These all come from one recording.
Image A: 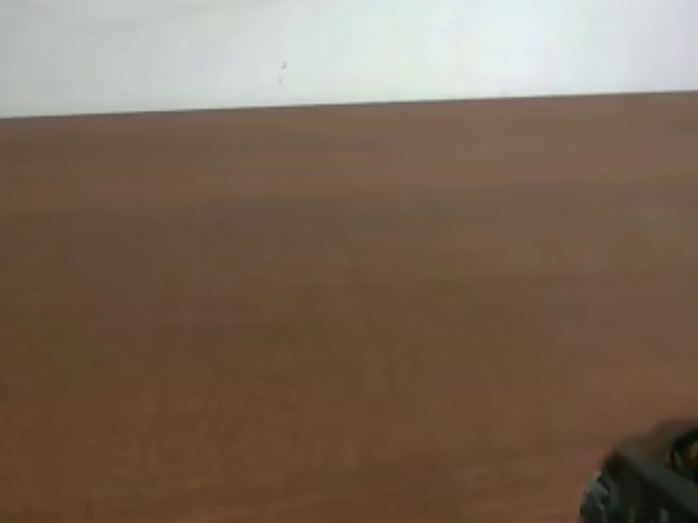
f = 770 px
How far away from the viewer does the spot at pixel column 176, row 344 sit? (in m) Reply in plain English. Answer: Close to 0.374 meters.
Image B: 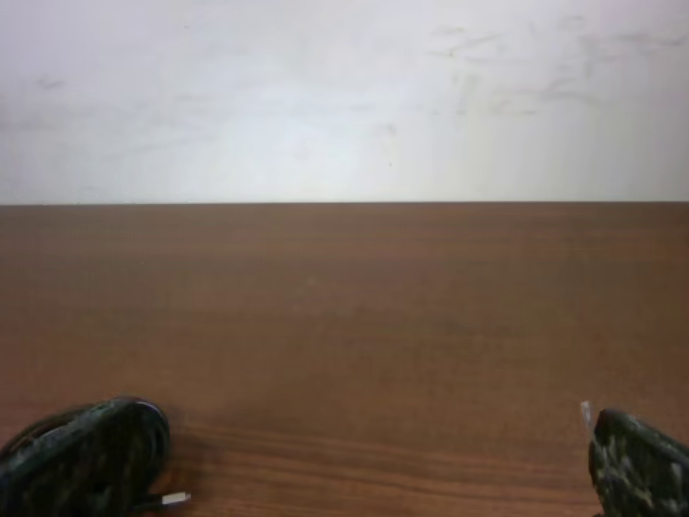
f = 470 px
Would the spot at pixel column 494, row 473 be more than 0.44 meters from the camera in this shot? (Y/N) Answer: N.
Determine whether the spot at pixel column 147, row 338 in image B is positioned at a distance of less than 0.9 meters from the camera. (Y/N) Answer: Y.
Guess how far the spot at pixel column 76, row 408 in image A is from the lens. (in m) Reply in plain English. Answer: I'd say 0.331 meters.
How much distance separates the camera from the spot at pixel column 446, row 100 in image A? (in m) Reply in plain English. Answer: Somewhere near 0.665 meters.
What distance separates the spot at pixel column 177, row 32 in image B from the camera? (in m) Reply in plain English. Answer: It's roughly 0.579 meters from the lens.
